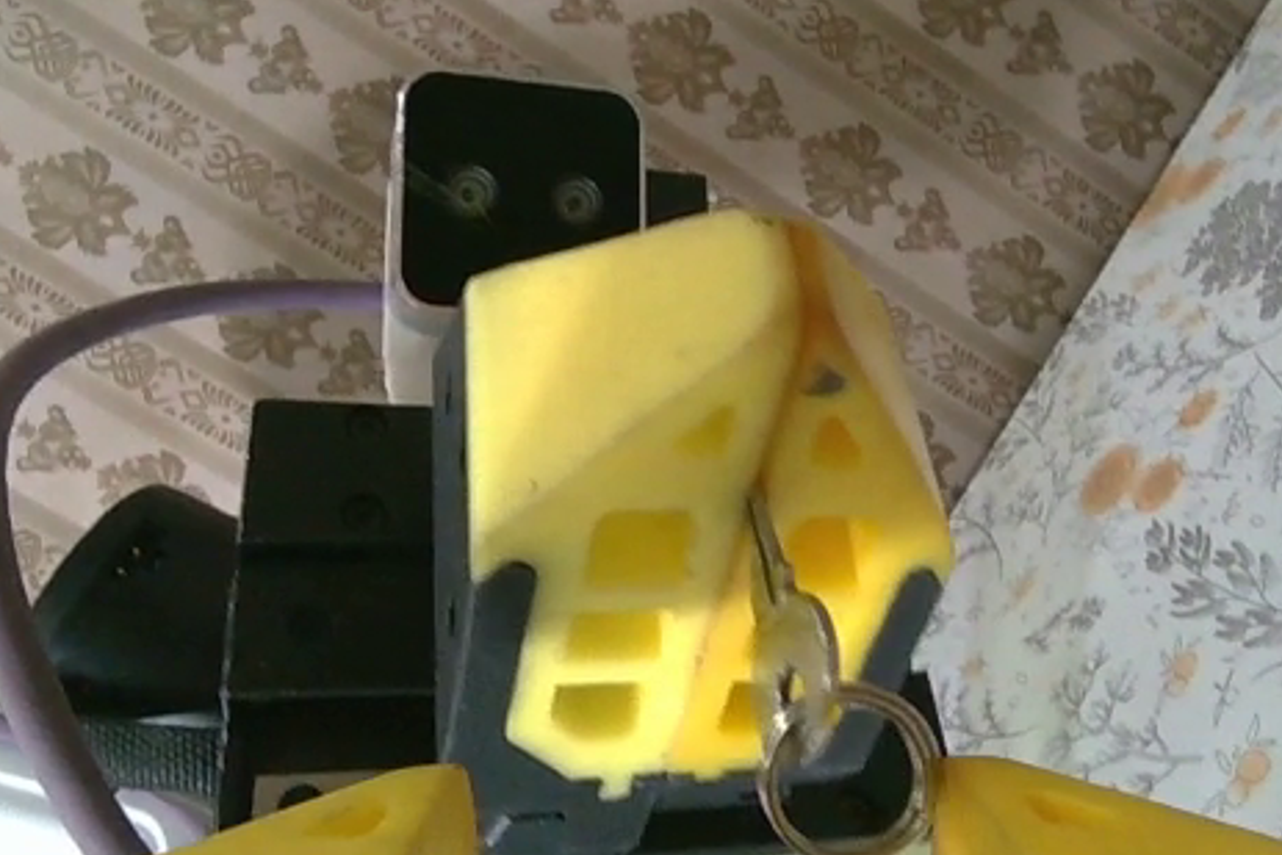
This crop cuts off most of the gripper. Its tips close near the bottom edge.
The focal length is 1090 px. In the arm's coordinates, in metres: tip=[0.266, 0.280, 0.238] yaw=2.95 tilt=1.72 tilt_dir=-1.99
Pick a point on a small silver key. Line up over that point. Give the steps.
Small silver key: at (768, 574)
Spot straight below the gripper: below the picture
Gap right in the picture ≈ 0.018 m
Gap up in the picture ≈ 0.011 m
Picture right, in the arm's axes = (cos(yaw), sin(yaw)) = (cos(2.95), sin(2.95)) = (-0.982, 0.190)
Picture up, in the arm's axes = (-sin(yaw), cos(yaw)) = (-0.190, -0.982)
Move = gap right * picture right + gap up * picture up = 0.018 * (-0.982, 0.190) + 0.011 * (-0.190, -0.982) = (-0.020, -0.007) m
Target = tip + move = (0.266, 0.280) + (-0.020, -0.007) = (0.246, 0.273) m
Length of the move = sqrt((-0.020)^2 + (-0.007)^2) = 0.021 m
Already lined up (within 0.02 m)? 0.021 >= 0.02, so no
